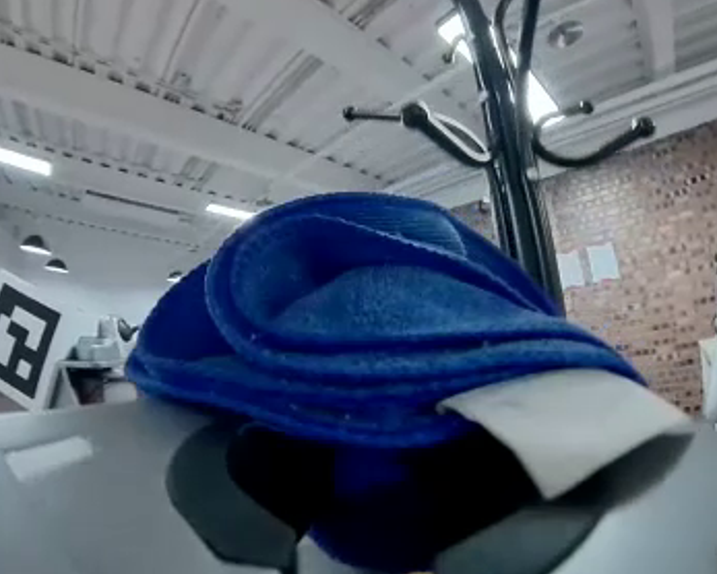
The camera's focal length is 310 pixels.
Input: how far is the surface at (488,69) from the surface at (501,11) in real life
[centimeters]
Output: ~12 cm
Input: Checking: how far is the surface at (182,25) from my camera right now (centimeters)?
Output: ~134 cm
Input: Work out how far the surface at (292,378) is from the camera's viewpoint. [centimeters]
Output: ~7 cm
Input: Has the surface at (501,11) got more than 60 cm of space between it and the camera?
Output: nope
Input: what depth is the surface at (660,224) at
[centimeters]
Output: ~158 cm
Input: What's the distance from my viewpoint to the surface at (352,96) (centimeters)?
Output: ~207 cm
